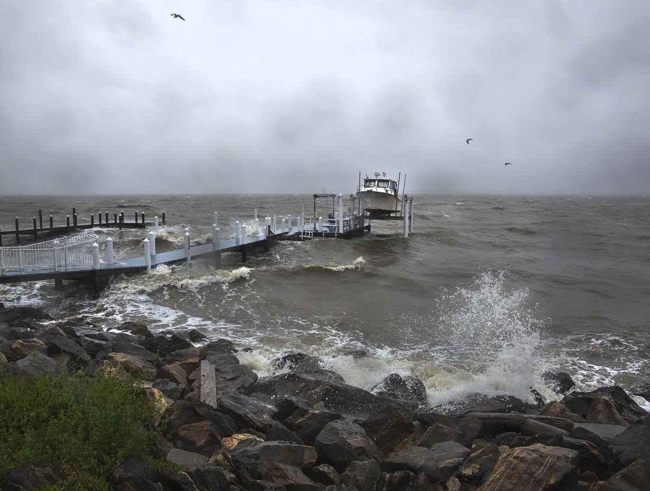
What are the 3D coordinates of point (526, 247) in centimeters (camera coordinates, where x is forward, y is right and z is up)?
(3366, 1532, -16)

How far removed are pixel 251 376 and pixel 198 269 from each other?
1313 cm

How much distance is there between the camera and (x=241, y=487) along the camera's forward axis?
4.37 m

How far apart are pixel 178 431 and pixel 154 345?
5074mm

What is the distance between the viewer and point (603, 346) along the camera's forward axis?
11.9 m

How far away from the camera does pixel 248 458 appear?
4.68 m

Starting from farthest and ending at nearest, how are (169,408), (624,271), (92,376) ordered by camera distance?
(624,271), (92,376), (169,408)

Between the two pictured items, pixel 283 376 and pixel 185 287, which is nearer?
pixel 283 376

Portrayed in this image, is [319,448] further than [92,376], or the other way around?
[92,376]

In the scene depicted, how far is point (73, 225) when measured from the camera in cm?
4269

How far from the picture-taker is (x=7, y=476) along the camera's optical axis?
12.0 feet

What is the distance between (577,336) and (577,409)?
245 inches

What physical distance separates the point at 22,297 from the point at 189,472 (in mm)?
15388

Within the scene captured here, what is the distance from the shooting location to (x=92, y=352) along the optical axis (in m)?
8.84

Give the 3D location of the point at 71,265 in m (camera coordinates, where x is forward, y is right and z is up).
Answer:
(16.23, -9.31, -0.72)

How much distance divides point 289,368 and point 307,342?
2379mm

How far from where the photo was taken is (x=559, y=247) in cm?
3466

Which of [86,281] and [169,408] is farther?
[86,281]

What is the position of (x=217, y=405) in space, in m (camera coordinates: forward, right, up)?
(6.18, -1.50, -2.23)

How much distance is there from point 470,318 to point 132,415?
1170cm

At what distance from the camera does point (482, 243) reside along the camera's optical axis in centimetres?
3631

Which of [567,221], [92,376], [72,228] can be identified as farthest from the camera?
[567,221]

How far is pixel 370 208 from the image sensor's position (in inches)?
1587
